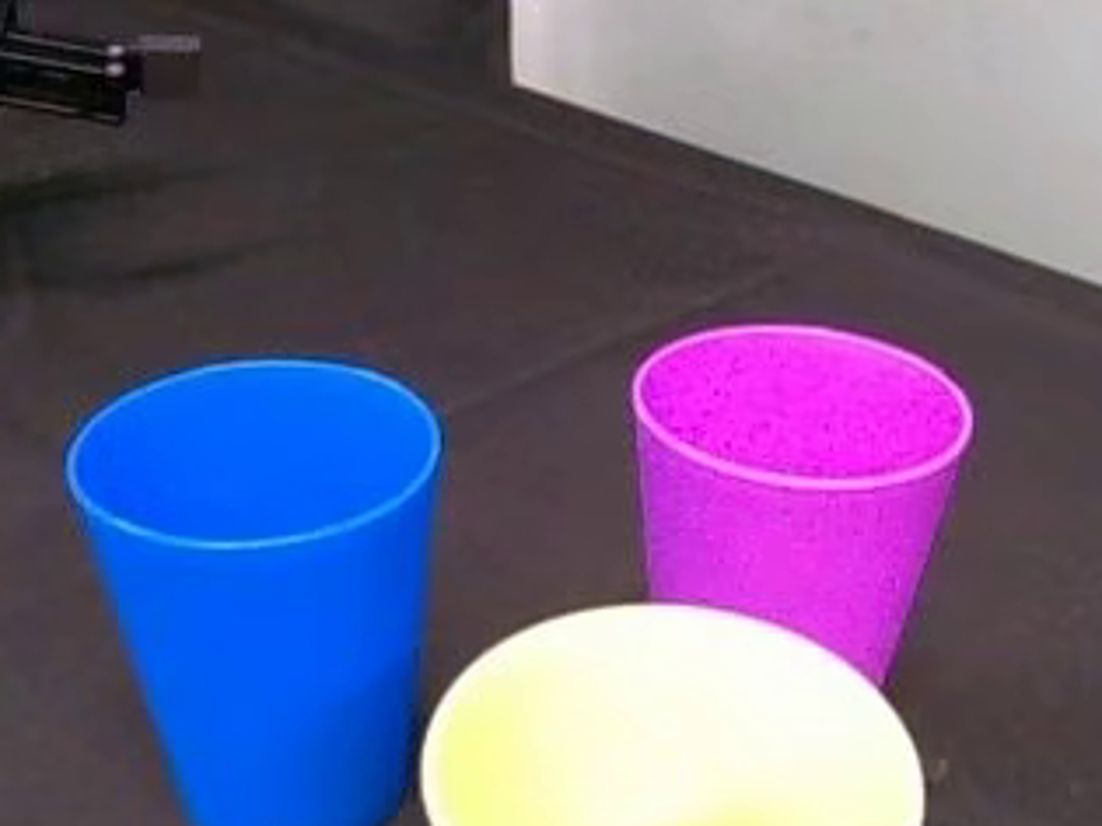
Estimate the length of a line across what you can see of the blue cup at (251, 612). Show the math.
True span ~ 5.1 cm
Opposite edges: (117, 612), (421, 612)
Span in pixels = 421 - 117 = 304 px
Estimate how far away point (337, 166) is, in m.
0.602
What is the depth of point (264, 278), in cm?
49.8
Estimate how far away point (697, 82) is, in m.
0.983
